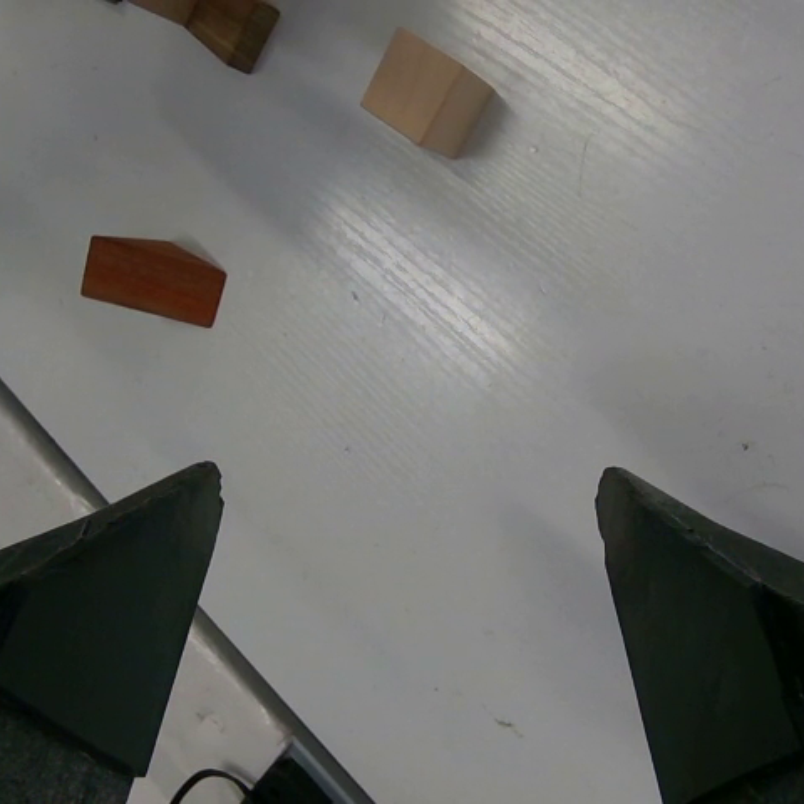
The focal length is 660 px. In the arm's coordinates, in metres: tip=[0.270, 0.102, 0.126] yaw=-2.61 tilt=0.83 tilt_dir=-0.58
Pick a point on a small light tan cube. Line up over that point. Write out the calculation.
Small light tan cube: at (422, 92)
Where the gripper would land: (551, 407)
Gap right in the image ≈ -0.039 m
Gap up in the image ≈ 0.110 m
Image right, in the arm's axes = (cos(yaw), sin(yaw)) = (cos(-2.61), sin(-2.61)) = (-0.862, -0.507)
Image up, in the arm's axes = (-sin(yaw), cos(yaw)) = (0.507, -0.862)
Move = gap right * image right + gap up * image up = -0.039 * (-0.862, -0.507) + 0.110 * (0.507, -0.862) = (0.089, -0.075) m
Target = tip + move = (0.270, 0.102) + (0.089, -0.075) = (0.359, 0.027) m
Distance to move = sqrt(0.089^2 + (-0.075)^2) = 0.116 m
Lined up before moving (within 0.02 m)? 0.116 >= 0.02, so no
